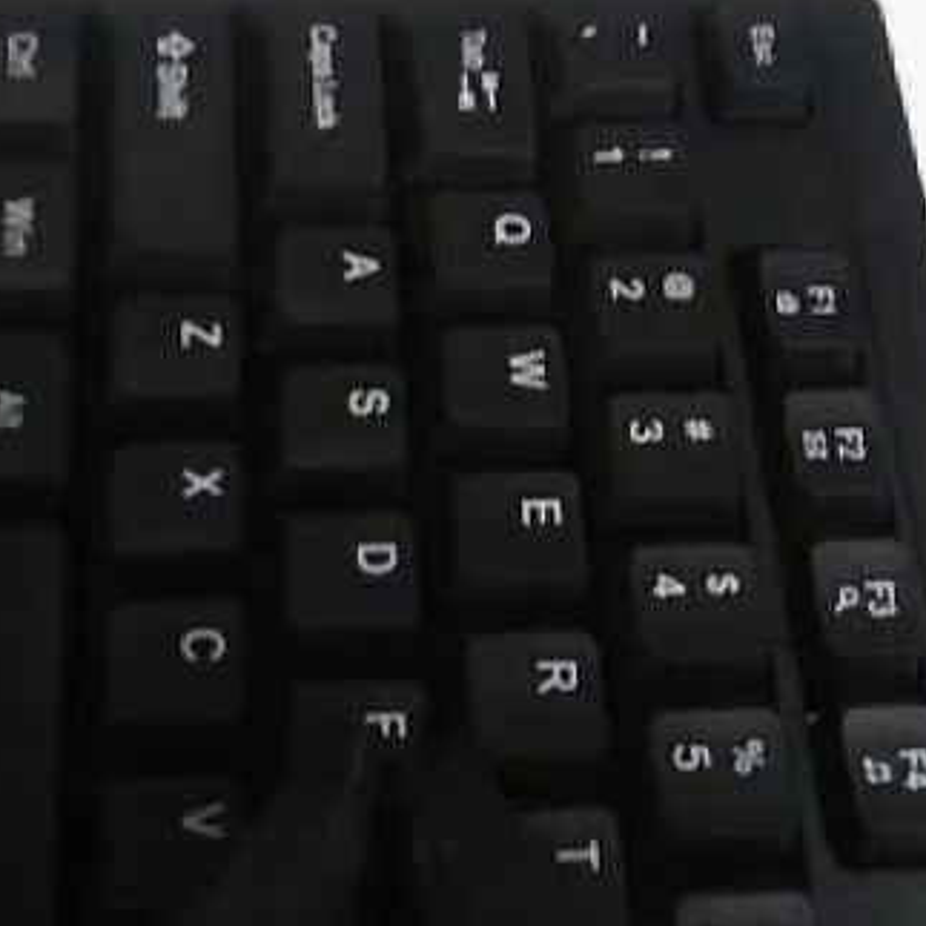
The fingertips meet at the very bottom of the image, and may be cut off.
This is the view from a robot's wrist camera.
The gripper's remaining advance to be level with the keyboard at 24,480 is 4.5 cm.
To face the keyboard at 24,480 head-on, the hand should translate 3.8 cm to the left and 2.2 cm up.
